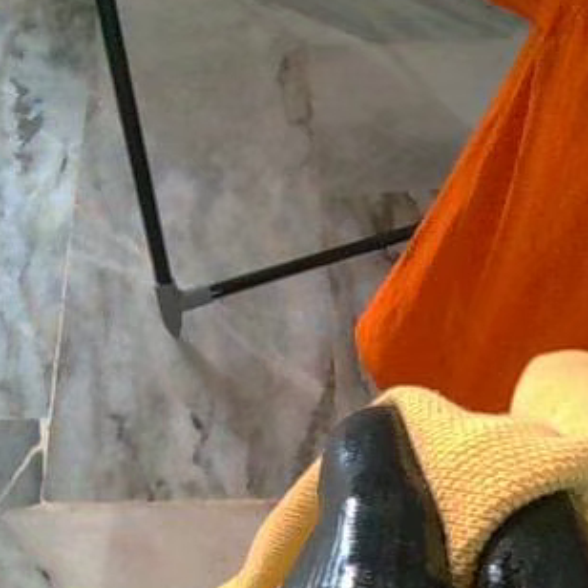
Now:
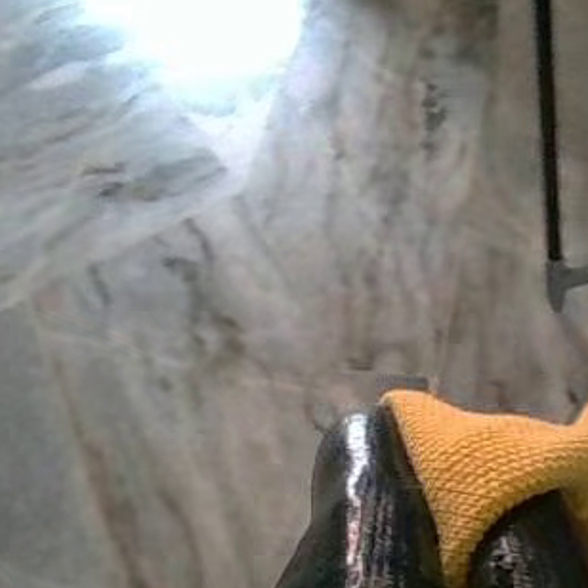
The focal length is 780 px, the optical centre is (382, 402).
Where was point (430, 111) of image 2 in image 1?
[23, 118]
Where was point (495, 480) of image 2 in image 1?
moved
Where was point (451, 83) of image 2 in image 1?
[46, 86]
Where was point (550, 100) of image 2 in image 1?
[135, 121]
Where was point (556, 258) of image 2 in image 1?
[166, 280]
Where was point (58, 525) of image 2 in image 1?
out of view
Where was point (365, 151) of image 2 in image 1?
out of view
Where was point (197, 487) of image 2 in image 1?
out of view
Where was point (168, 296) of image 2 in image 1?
out of view
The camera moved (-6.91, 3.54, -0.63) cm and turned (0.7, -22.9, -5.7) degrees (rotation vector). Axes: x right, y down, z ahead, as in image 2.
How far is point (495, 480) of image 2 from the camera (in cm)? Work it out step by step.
Match in image 1: it moved, so can't triangulate
Depth ≈ 6.9 cm
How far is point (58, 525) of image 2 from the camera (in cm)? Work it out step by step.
Match in image 1: out of view, so can't triangulate
Depth ≈ 82.7 cm
